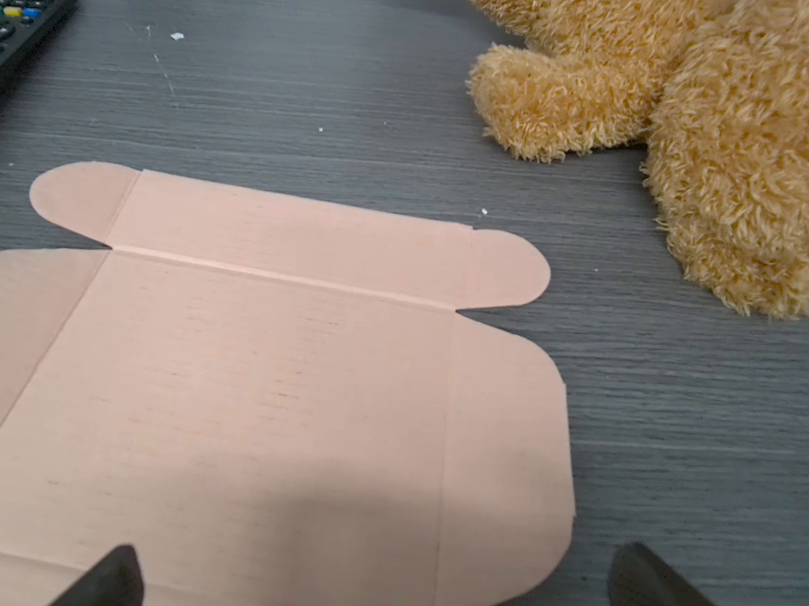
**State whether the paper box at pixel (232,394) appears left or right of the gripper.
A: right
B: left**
B

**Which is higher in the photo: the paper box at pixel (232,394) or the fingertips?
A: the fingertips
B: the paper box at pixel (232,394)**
B

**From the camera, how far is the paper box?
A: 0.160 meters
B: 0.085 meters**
A

